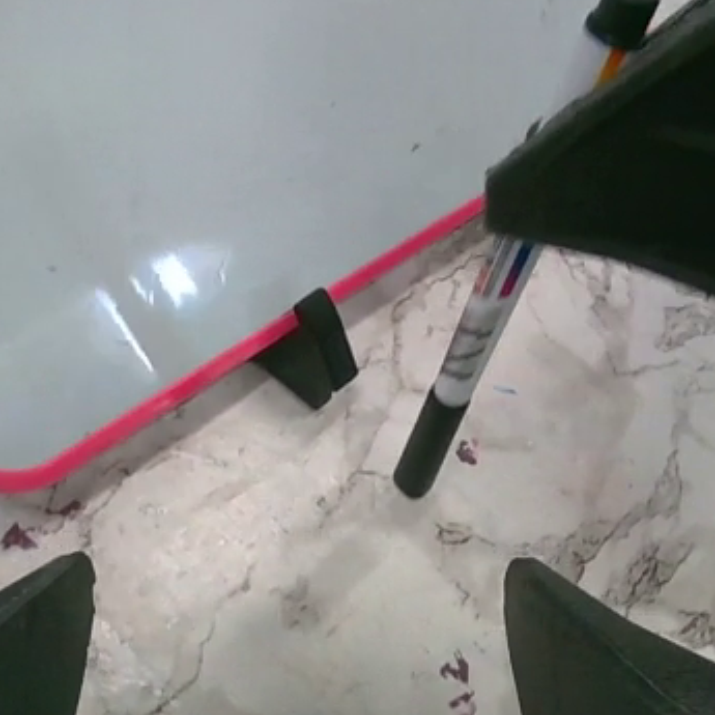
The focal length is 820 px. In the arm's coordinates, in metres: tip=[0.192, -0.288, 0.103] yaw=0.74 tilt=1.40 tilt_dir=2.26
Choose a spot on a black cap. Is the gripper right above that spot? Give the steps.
Black cap: pixel (620, 19)
Going straight down, the gripper lands at: (204, 698)
Offset right in the picture ≈ 0.027 m
Offset up in the picture ≈ 0.064 m
Picture right, in the arm's axes = (cos(yaw), sin(yaw)) = (cos(0.74), sin(0.74)) = (0.738, 0.674)
Picture up, in the arm's axes = (-sin(yaw), cos(yaw)) = (-0.674, 0.738)
Move = offset right * picture right + offset up * picture up = 0.027 * (0.738, 0.674) + 0.064 * (-0.674, 0.738) = (-0.023, 0.065) m
Goal = tip + move = (0.192, -0.288) + (-0.023, 0.065) = (0.169, -0.223) m
Distance to move = sqrt((-0.023)^2 + 0.065^2) = 0.069 m
Lined up (within 0.02 m)? 0.069 >= 0.02, so no
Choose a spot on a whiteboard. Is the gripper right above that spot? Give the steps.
Whiteboard: pixel (67, 185)
Going straight down, the gripper lands at: (204, 698)
Offset right in the picture ≈ -0.056 m
Offset up in the picture ≈ 0.099 m
Picture right, in the arm's axes = (cos(yaw), sin(yaw)) = (cos(0.74), sin(0.74)) = (0.738, 0.674)
Picture up, in the arm's axes = (-sin(yaw), cos(yaw)) = (-0.674, 0.738)
Move = offset right * picture right + offset up * picture up = -0.056 * (0.738, 0.674) + 0.099 * (-0.674, 0.738) = (-0.108, 0.035) m
Goal = tip + move = (0.192, -0.288) + (-0.108, 0.035) = (0.084, -0.253) m
Distance to move = sqrt((-0.108)^2 + 0.035^2) = 0.114 m
Lined up (within 0.02 m)? 0.114 >= 0.02, so no
